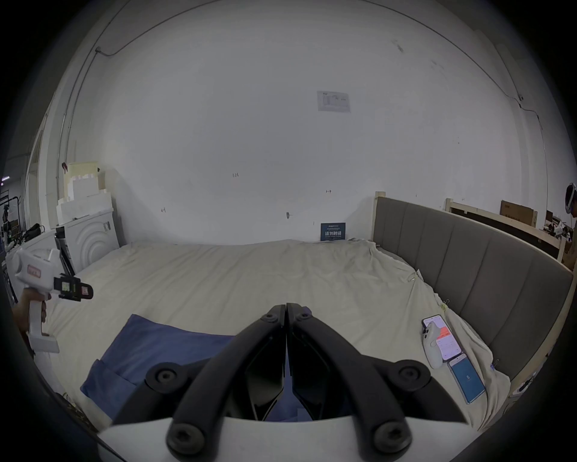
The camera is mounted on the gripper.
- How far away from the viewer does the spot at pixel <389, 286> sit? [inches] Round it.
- approx. 22 inches
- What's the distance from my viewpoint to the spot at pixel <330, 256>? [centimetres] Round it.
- approx. 86 centimetres
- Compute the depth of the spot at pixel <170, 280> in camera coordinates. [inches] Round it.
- approx. 25 inches
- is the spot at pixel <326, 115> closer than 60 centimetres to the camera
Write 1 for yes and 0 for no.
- 0
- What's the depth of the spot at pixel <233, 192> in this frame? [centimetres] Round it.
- approx. 108 centimetres
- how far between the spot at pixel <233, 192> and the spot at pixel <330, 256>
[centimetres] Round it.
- approx. 74 centimetres
